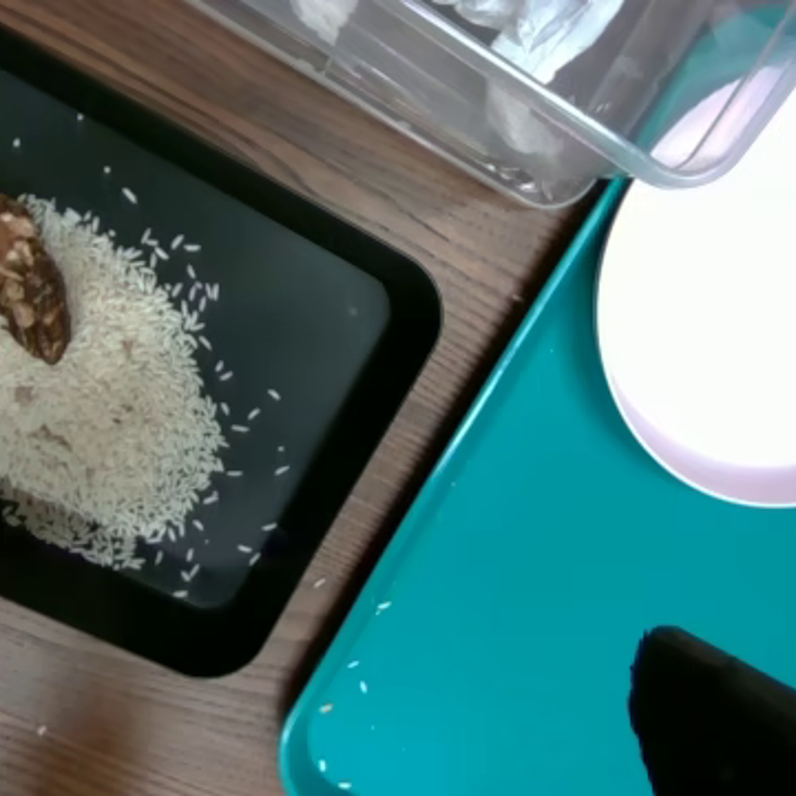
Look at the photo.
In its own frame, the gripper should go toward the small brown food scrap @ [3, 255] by 106 mm to the left and 4 mm up.
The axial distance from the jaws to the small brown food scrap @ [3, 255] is 188 mm.
